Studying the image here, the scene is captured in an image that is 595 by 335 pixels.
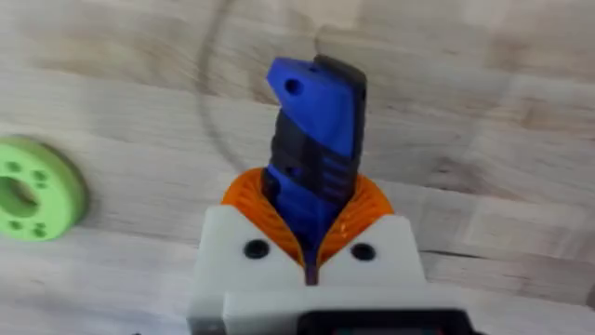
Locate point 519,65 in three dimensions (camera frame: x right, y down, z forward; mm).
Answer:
(138, -61, 215)

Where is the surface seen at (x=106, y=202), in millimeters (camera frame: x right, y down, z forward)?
(-163, 34, 284)

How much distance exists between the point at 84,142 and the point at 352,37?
0.214 meters

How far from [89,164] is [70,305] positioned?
17.1 cm

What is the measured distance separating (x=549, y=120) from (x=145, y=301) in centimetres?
37.4

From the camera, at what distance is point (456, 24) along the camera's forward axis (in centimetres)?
20.6

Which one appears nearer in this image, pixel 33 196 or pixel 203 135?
pixel 203 135

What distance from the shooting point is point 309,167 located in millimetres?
163

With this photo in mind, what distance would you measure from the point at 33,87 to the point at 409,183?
0.283 meters

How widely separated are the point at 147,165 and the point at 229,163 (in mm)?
66

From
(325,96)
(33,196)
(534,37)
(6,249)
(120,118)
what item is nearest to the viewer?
(325,96)

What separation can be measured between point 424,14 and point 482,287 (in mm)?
234

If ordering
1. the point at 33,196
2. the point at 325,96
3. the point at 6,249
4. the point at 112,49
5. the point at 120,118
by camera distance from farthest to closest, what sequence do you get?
1. the point at 6,249
2. the point at 33,196
3. the point at 120,118
4. the point at 112,49
5. the point at 325,96

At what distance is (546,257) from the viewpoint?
10.98 inches

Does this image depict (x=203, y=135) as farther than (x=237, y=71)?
Yes

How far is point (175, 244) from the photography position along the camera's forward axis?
0.299 m

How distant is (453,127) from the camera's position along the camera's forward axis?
0.237 meters

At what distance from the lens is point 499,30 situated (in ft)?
0.677

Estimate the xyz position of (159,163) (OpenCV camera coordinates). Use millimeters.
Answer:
(-111, 1, 265)

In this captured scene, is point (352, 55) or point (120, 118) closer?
point (352, 55)

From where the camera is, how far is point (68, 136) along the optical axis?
25.9 cm

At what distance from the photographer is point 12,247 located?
31.2cm

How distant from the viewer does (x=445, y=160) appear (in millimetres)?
248
